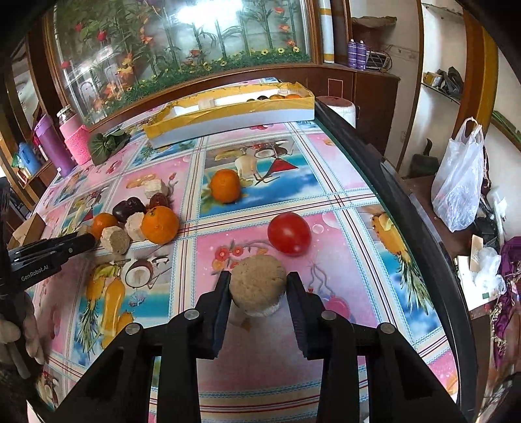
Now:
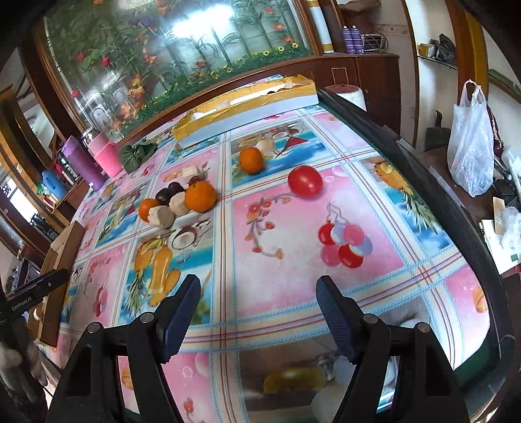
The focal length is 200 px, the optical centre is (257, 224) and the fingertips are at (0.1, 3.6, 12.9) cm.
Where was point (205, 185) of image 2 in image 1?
[166, 213]
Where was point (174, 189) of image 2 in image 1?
[132, 207]
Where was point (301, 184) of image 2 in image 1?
[284, 238]
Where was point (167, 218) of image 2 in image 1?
[121, 243]
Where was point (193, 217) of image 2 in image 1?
[151, 248]
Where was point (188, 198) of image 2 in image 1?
[145, 228]
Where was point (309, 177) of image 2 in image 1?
[295, 231]
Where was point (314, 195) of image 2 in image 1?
[298, 253]
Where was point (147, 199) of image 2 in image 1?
[104, 213]
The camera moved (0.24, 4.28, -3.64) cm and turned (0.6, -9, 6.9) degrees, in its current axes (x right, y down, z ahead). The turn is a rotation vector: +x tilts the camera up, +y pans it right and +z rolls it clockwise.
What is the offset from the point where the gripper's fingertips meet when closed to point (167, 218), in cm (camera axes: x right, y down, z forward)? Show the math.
Match in image 1: (121, 243)
Lens distortion: too large to triangulate
Depth by eye ~ 21.8 cm
Right of the camera ~ -10.6 cm
Down from the camera ~ -0.7 cm
From the fingertips = (right, down, depth) - fingertips = (-10.6, -0.7, 21.8) - (0.1, 3.6, 12.9) = (-10.7, -4.3, 8.9) cm
Would closing now pinch that exact spot? no
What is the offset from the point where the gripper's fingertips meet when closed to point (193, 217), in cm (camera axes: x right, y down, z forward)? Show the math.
Match in image 1: (151, 248)
Lens distortion: too large to triangulate
Depth by eye ~ 22.1 cm
Right of the camera ~ -7.3 cm
Down from the camera ~ -0.8 cm
From the fingertips = (right, down, depth) - fingertips = (-7.3, -0.8, 22.1) - (0.1, 3.6, 12.9) = (-7.4, -4.4, 9.2) cm
Would closing now pinch that exact spot? no
